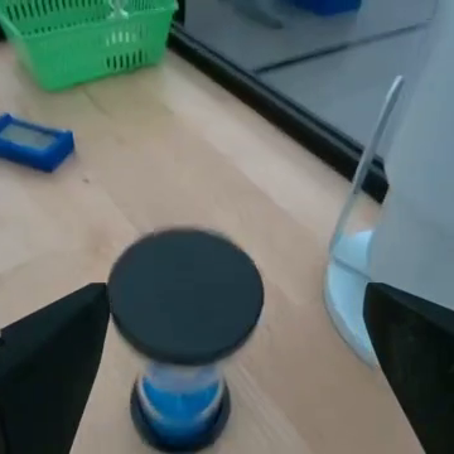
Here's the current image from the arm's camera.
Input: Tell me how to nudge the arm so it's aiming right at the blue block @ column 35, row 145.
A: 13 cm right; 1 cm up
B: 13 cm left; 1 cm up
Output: B
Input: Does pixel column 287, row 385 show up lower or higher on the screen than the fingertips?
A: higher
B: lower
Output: B
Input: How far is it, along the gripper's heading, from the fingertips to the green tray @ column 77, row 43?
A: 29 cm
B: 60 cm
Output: A
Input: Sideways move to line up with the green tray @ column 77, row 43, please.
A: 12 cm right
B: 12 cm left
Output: B
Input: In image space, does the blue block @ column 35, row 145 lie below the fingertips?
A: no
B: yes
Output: A
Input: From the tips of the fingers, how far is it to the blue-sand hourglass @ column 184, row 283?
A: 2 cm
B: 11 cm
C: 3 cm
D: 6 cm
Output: A
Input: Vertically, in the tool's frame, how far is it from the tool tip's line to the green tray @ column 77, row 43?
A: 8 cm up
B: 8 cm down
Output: A
